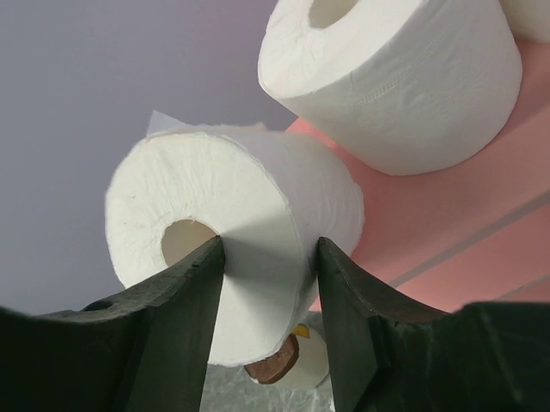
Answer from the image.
the roll @ (409, 81) offset from the fingertips along pointing direction: 5.2 cm
lateral gap from the fingertips to the roll @ (409, 81): Right by 6.0 cm
